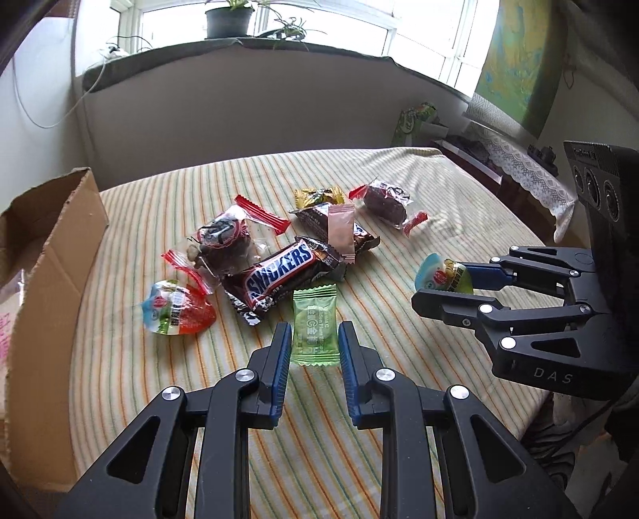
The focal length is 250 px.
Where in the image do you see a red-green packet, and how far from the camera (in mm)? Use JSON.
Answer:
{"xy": [175, 311], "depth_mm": 127}

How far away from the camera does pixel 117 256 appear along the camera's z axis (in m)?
0.160

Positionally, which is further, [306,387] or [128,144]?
[128,144]

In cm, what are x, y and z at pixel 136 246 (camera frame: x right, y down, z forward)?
(-15.3, -1.6, 17.0)

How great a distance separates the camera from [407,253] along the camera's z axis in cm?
21.5

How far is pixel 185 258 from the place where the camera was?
16.0 cm

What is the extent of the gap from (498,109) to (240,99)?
1.373 metres

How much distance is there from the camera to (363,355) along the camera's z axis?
0.092 metres

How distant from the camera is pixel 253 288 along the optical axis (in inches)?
6.04

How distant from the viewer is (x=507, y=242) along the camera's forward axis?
0.876 ft

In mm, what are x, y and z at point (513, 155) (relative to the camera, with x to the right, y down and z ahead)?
(959, -536, 805)

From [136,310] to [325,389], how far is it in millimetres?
135

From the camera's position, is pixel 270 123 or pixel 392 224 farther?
pixel 270 123

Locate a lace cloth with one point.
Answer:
[523,168]

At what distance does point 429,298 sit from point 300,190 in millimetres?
174

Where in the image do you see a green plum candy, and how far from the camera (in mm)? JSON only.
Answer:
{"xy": [314, 327], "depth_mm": 125}

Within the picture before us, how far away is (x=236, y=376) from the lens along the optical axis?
0.257 ft

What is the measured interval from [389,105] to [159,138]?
783mm

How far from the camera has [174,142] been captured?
1.782ft

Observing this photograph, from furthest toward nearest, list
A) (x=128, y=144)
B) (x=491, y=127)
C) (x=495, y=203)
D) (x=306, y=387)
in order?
(x=491, y=127) → (x=128, y=144) → (x=495, y=203) → (x=306, y=387)
